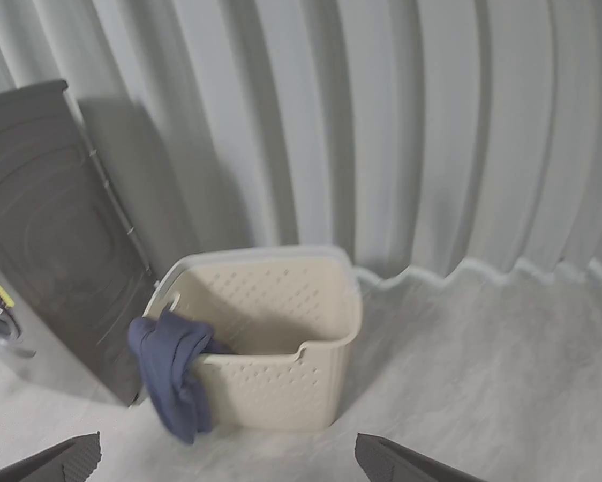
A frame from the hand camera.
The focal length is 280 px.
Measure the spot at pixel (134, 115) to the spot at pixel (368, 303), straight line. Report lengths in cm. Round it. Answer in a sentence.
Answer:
Going straight from the spot at pixel (134, 115) to the spot at pixel (368, 303) covers 94 cm.
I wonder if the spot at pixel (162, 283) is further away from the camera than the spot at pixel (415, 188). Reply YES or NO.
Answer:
NO
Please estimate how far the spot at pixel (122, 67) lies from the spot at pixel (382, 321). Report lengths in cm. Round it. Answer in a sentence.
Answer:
The segment joining the spot at pixel (122, 67) and the spot at pixel (382, 321) has a length of 107 cm.
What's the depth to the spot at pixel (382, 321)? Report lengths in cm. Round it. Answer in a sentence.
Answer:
The camera is separated from the spot at pixel (382, 321) by 85 cm.
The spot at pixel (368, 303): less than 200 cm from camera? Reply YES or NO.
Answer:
YES
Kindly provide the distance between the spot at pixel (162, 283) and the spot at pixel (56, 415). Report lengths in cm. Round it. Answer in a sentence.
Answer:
The real-world distance between the spot at pixel (162, 283) and the spot at pixel (56, 415) is approximately 66 cm.
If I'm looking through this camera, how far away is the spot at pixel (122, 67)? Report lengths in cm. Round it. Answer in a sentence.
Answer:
The camera sees the spot at pixel (122, 67) at a depth of 64 cm.
